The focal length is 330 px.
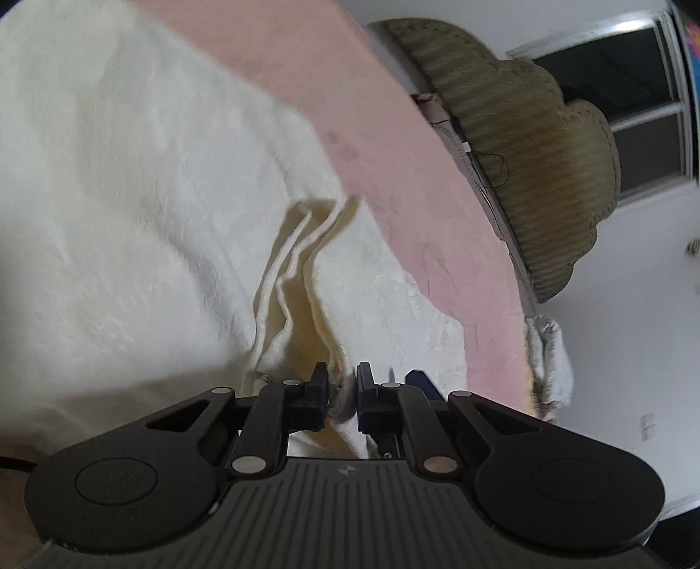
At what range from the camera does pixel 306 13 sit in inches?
13.18

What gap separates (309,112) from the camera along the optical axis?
0.969ft

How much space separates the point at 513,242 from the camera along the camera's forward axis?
67.52 inches

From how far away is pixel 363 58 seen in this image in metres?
0.459

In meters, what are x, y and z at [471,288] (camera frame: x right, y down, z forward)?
(0.222, -0.009, 0.547)

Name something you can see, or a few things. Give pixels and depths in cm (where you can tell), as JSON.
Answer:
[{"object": "dark window", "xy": [635, 88]}, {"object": "olive ribbed headboard", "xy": [538, 166], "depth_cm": 137.8}, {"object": "pink bedsheet", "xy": [394, 145], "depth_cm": 45.3}, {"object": "cream-white pants", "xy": [131, 210]}]

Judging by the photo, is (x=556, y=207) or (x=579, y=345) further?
(x=579, y=345)

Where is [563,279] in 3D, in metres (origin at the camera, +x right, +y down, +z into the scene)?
(1.499, -0.098, 1.883)

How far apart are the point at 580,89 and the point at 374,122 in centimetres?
151.0

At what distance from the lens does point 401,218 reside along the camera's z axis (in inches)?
15.95

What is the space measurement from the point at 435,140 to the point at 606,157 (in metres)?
1.370

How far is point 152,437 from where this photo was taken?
6.6 cm

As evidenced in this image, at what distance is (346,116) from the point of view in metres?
0.358

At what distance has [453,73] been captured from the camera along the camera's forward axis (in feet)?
3.689

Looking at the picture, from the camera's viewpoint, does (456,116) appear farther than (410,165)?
Yes

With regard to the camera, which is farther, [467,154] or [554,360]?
[467,154]

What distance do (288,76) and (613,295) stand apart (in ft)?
8.171

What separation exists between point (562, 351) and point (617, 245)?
121.0cm
